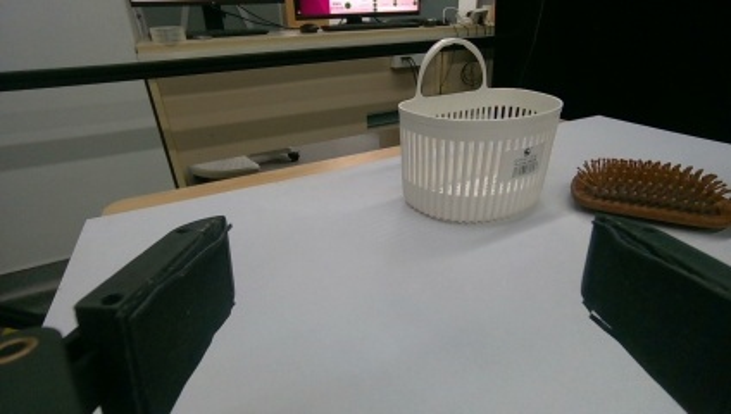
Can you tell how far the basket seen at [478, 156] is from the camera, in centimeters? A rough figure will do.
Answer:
32 cm.
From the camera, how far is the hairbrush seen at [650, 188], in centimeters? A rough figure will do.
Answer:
35 cm.
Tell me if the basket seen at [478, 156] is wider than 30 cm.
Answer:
Nope.
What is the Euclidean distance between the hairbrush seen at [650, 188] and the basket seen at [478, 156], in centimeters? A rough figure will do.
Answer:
18 cm.
